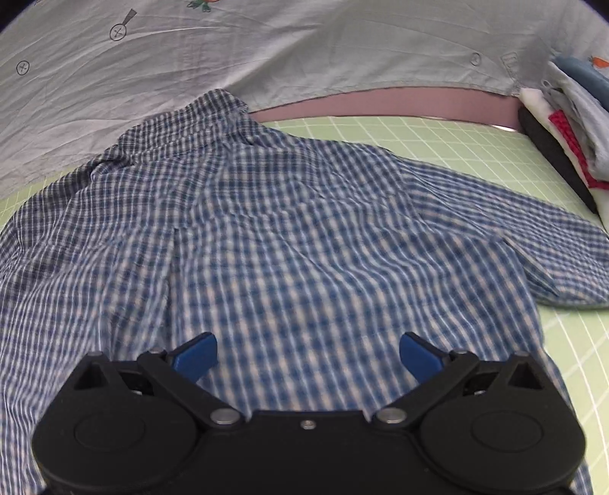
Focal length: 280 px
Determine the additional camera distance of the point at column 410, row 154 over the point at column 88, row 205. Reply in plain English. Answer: Close to 3.8 inches.
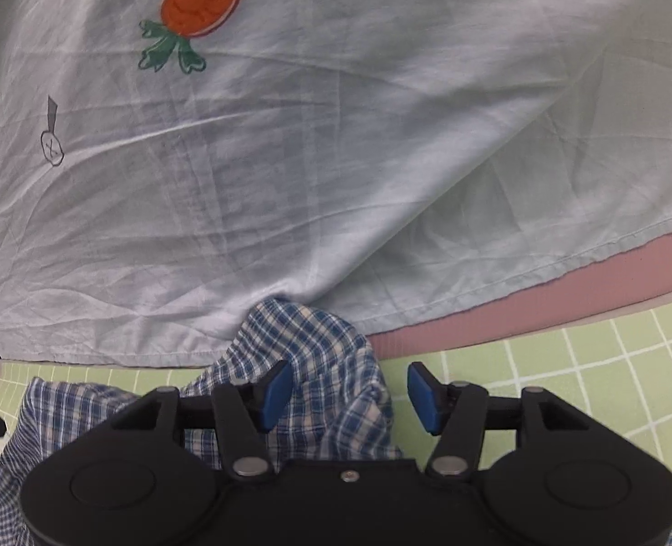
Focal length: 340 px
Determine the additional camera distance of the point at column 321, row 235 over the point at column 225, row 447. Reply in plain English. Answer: Close to 3.9 inches.
